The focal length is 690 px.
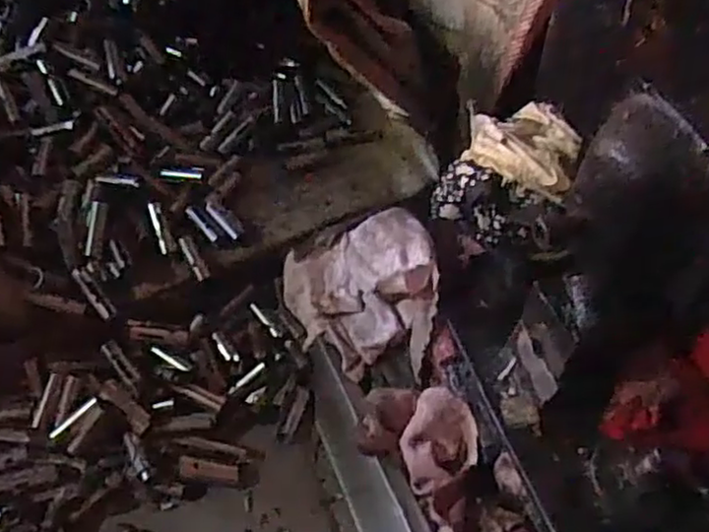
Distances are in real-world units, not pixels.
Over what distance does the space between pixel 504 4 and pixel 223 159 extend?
22.8 cm

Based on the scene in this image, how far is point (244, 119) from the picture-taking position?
54.1cm

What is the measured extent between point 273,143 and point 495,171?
8.47 inches

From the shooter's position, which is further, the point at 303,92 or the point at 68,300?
the point at 303,92

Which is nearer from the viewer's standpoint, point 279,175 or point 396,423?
point 396,423

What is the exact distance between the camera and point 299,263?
48.7 centimetres

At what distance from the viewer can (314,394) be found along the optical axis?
47.6 cm

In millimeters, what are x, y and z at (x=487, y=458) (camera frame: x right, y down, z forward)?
(76, 110, 394)

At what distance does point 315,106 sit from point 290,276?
0.16 m

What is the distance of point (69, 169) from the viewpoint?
0.48 meters

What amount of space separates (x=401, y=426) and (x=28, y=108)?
0.34m

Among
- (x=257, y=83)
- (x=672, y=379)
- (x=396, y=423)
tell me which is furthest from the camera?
(x=257, y=83)

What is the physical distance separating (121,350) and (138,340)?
12mm

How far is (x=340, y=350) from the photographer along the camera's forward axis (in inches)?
17.96

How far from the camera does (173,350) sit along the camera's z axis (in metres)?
0.46

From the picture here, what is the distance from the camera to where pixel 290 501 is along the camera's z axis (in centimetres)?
43.9

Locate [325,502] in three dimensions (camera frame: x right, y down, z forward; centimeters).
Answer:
(-1.8, 15.0, 43.8)

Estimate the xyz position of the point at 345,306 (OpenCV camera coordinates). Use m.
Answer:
(-0.006, 0.028, 0.479)

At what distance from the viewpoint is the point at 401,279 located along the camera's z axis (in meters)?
0.44

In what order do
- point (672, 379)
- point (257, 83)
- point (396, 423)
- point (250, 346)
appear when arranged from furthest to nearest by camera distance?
point (257, 83)
point (250, 346)
point (396, 423)
point (672, 379)

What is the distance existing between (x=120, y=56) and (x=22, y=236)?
157 millimetres

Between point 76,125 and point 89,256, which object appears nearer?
point 89,256

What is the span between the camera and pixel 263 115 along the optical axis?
546 millimetres
